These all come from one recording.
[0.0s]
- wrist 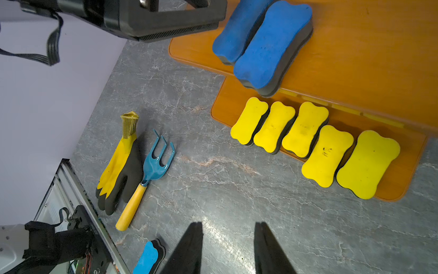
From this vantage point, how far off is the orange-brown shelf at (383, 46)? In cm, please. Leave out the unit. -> 11.8
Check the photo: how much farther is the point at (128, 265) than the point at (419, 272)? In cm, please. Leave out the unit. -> 20.5
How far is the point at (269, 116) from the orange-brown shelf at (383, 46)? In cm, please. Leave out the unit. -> 15.7
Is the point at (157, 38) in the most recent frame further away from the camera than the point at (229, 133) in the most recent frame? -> No
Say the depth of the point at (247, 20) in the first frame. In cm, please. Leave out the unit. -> 15.4
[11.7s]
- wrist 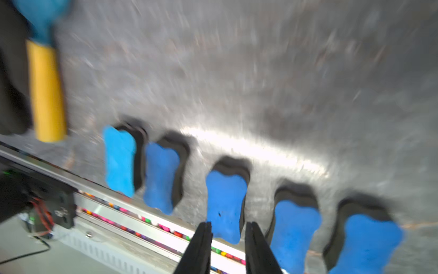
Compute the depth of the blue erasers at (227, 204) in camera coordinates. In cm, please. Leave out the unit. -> 16.5
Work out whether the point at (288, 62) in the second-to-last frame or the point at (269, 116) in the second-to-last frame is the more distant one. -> point at (269, 116) in the second-to-last frame
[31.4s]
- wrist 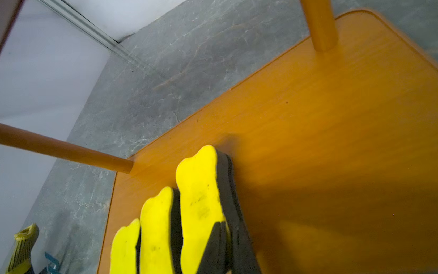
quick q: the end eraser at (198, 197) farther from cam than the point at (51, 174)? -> No
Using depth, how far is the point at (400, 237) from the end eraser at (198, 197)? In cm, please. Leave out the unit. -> 9.4
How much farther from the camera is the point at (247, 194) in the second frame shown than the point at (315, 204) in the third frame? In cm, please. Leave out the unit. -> 8.8
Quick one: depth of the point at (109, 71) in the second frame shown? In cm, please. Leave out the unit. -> 18.8
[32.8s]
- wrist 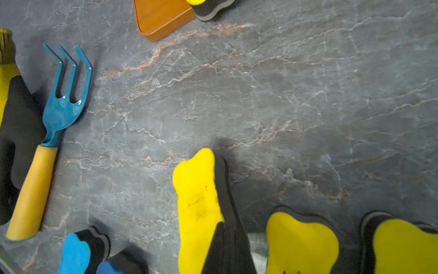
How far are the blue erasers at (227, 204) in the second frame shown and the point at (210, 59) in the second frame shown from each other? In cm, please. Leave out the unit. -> 12.1
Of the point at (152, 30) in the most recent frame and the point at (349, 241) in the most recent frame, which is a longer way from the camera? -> point at (152, 30) in the most recent frame
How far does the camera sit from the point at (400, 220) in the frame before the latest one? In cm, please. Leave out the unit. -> 7.2
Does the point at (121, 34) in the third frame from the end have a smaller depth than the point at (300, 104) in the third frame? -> No
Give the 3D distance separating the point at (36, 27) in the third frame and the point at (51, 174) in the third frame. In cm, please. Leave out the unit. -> 36.8
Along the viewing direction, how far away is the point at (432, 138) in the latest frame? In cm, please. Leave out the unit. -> 9.7
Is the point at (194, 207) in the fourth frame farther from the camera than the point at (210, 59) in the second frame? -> No
